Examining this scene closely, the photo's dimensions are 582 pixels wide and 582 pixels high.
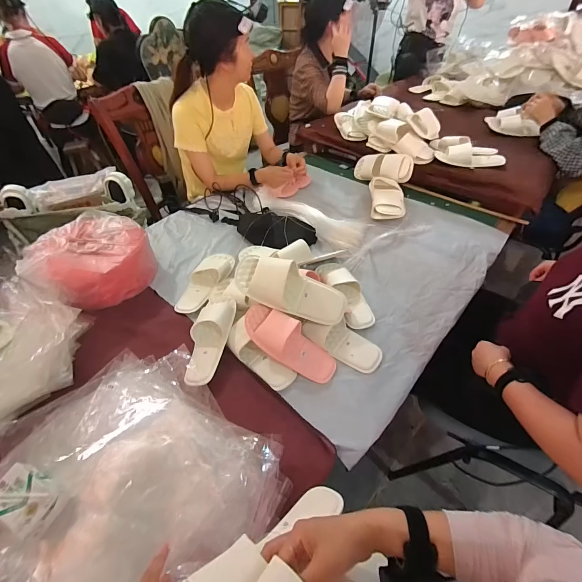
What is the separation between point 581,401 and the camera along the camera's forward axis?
45.6 centimetres

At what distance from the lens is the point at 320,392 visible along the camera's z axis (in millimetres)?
637

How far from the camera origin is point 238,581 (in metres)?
0.34

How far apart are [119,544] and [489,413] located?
2.563ft

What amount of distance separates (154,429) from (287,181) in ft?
2.98

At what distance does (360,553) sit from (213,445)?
29.6 centimetres

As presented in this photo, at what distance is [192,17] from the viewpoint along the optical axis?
89.2cm

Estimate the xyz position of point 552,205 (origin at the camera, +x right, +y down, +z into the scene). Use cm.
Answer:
(104.0, -34.0, 121.0)

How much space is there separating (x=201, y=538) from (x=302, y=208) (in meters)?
0.88

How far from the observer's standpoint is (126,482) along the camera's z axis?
509 mm

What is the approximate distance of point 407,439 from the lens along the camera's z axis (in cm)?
113.8

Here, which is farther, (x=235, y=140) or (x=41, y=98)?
(x=41, y=98)

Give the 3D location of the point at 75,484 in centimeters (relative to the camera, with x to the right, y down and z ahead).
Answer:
(-36.3, 32.7, 51.4)

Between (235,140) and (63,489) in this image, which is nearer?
(63,489)

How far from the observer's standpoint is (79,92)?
1.89m

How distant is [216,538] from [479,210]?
113.7 centimetres

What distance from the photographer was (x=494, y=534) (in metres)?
0.33

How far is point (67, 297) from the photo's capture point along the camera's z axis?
0.73m

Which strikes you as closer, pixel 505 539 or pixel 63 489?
pixel 505 539

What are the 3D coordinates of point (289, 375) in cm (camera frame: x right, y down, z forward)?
(-0.3, 18.3, 66.3)

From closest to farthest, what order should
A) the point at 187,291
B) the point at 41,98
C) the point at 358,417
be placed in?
the point at 358,417, the point at 187,291, the point at 41,98

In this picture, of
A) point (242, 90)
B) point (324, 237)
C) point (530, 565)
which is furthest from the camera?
point (242, 90)

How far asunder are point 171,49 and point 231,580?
7.802 ft
